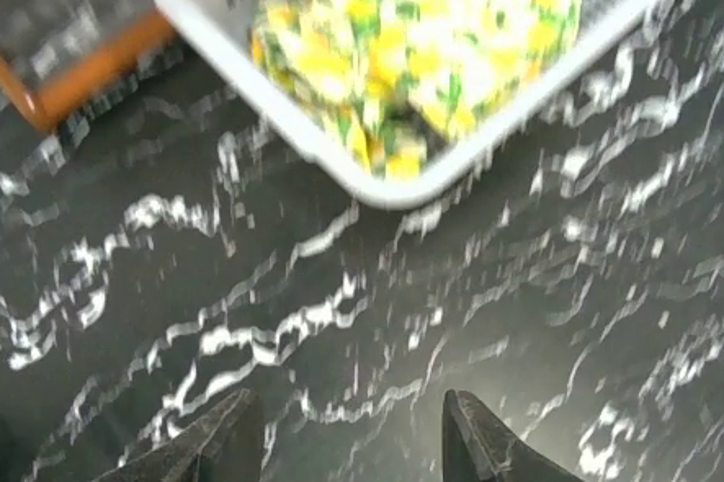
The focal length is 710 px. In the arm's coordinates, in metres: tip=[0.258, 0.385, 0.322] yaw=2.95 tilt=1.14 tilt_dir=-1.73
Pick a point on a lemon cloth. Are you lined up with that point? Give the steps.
Lemon cloth: at (427, 22)
Spot straight below the gripper: (405, 480)
Gap right in the picture ~ 0.022 m
Gap up in the picture ~ 0.314 m
Picture right, in the arm's axes = (cos(yaw), sin(yaw)) = (cos(2.95), sin(2.95)) = (-0.982, 0.190)
Picture up, in the arm's axes = (-sin(yaw), cos(yaw)) = (-0.190, -0.982)
Move = gap right * picture right + gap up * picture up = 0.022 * (-0.982, 0.190) + 0.314 * (-0.190, -0.982) = (-0.081, -0.304) m
Goal = tip + move = (0.258, 0.385) + (-0.081, -0.304) = (0.177, 0.081) m
Distance to move = sqrt((-0.081)**2 + (-0.304)**2) = 0.315 m
Lined up (within 0.02 m)? 0.315 >= 0.02, so no
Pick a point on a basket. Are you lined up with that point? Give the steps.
Basket: at (412, 187)
Spot straight below the gripper: (405, 480)
Gap right in the picture ~ 0.011 m
Gap up in the picture ~ 0.145 m
Picture right, in the arm's axes = (cos(yaw), sin(yaw)) = (cos(2.95), sin(2.95)) = (-0.982, 0.190)
Picture up, in the arm's axes = (-sin(yaw), cos(yaw)) = (-0.190, -0.982)
Move = gap right * picture right + gap up * picture up = 0.011 * (-0.982, 0.190) + 0.145 * (-0.190, -0.982) = (-0.038, -0.140) m
Goal = tip + move = (0.258, 0.385) + (-0.038, -0.140) = (0.220, 0.245) m
Distance to move = sqrt((-0.038)**2 + (-0.140)**2) = 0.145 m
Lined up (within 0.02 m)? 0.145 >= 0.02, so no
